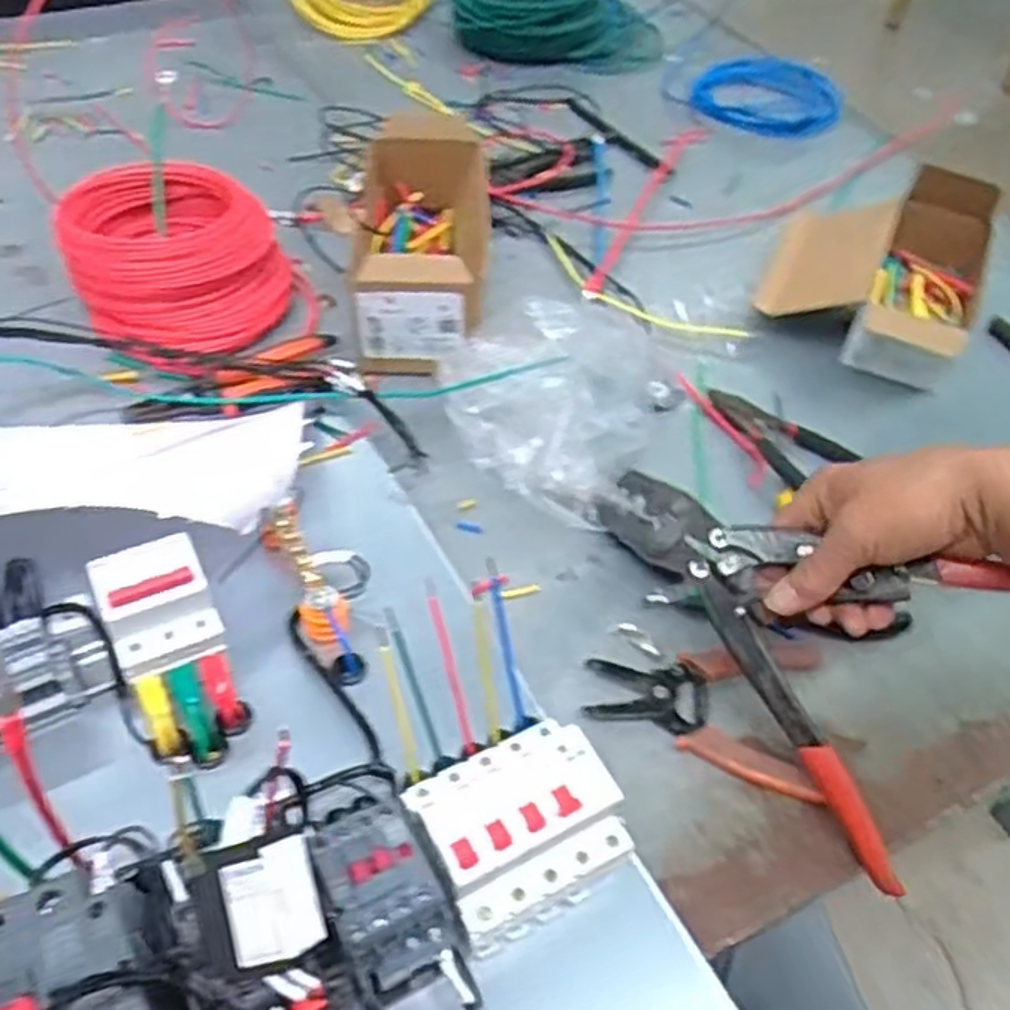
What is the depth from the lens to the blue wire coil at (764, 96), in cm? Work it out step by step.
Opposite edges: (695, 78), (840, 115)
Real size across the line of sight ≈ 18.0 cm
Size in pixels = √((840 - 695)² + (115 - 78)²) = 150 px
Focal length ≈ 920 px
Depth = focal length × real size / size in pixels = 920 × 18.0 / 150 = 110.4 cm
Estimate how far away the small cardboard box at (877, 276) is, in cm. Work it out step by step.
Opposite edges: (782, 232), (981, 298)
Real size across the line of sight ≈ 18.7 cm
Size in pixels = √((981 - 782)² + (298 - 232)²) = 210 px
Depth = focal length × real size / size in pixels = 920 × 18.7 / 210 = 81.9 cm
